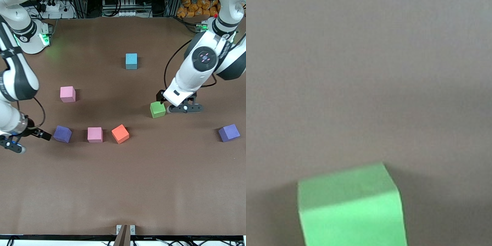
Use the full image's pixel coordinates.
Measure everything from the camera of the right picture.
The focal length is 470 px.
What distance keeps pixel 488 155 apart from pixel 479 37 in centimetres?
8.2

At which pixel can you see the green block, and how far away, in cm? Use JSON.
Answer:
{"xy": [355, 233], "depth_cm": 27.8}

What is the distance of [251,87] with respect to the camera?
310 mm

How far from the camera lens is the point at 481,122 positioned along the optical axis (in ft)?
1.099

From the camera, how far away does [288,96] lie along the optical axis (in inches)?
12.38

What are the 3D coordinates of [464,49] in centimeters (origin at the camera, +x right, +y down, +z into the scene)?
(6.3, -4.8, 32.4)

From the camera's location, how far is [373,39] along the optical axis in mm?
315

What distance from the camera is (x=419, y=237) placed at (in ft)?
1.136

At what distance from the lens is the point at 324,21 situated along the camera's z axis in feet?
1.012

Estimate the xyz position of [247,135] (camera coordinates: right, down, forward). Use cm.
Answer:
(-8.3, 0.9, 31.6)

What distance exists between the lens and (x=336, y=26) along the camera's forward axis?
0.310 meters

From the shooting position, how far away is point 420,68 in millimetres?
322
